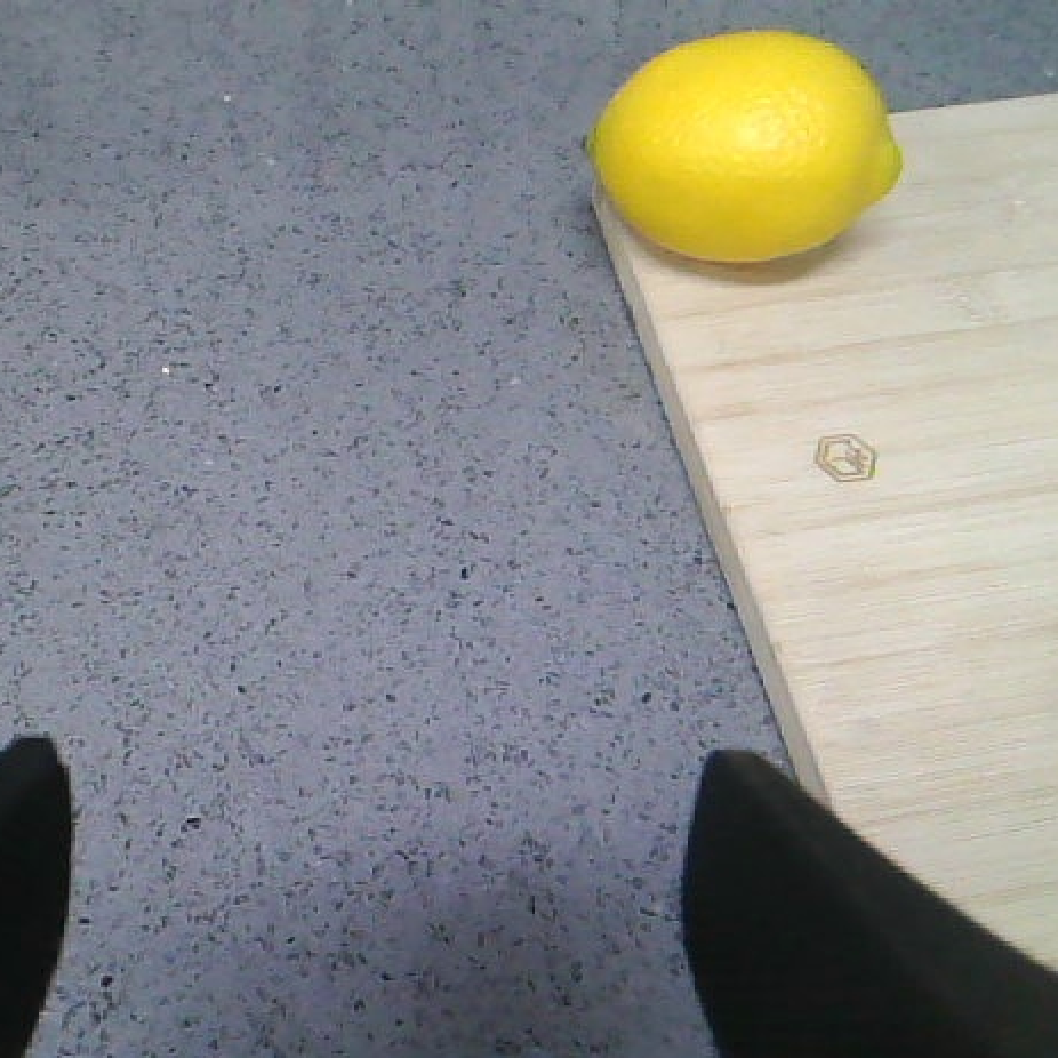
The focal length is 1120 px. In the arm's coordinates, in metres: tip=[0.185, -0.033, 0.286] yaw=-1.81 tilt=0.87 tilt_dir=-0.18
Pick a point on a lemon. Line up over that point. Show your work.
Lemon: at (743, 147)
Where the gripper would land: (405, 1007)
Error right in the image ≈ 0.094 m
Error up in the image ≈ 0.217 m
Image right, in the arm's axes = (cos(yaw), sin(yaw)) = (cos(-1.81), sin(-1.81)) = (-0.237, -0.972)
Image up, in the arm's axes = (-sin(yaw), cos(yaw)) = (0.972, -0.237)
Move = error right × image right + error up × image up = 0.094 × (-0.237, -0.972) + 0.217 × (0.972, -0.237) = (0.189, -0.143) m
New position = tip + move = (0.185, -0.033) + (0.189, -0.143) = (0.374, -0.176) m
Length of the move = √(0.189² + (-0.143)²) = 0.237 m
Lined up before moving (within 0.02 m)? 0.237 ≥ 0.02, so no
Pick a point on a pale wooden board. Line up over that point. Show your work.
Pale wooden board: at (926, 604)
Where the gripper would land: (405, 1007)
Error right in the image ≈ 0.139 m
Error up in the image ≈ 0.100 m
Image right, in the arm's axes = (cos(yaw), sin(yaw)) = (cos(-1.81), sin(-1.81)) = (-0.237, -0.972)
Image up, in the arm's axes = (-sin(yaw), cos(yaw)) = (0.972, -0.237)
Move = error right × image right + error up × image up = 0.139 × (-0.237, -0.972) + 0.100 × (0.972, -0.237) = (0.064, -0.159) m
New position = tip + move = (0.185, -0.033) + (0.064, -0.159) = (0.249, -0.192) m
Length of the move = √(0.064² + (-0.159)²) = 0.171 m
Lined up before moving (within 0.02 m)? 0.171 ≥ 0.02, so no
